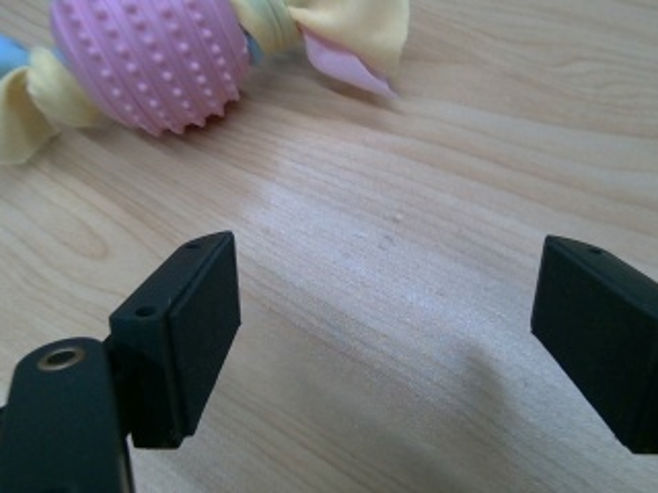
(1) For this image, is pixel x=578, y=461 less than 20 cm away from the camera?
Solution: yes
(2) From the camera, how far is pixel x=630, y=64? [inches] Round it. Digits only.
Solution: 7
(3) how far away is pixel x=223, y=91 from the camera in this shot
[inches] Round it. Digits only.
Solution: 6
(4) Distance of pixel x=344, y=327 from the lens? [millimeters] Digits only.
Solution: 125
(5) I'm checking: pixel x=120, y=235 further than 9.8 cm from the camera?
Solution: yes
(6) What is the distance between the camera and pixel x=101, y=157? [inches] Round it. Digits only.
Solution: 6
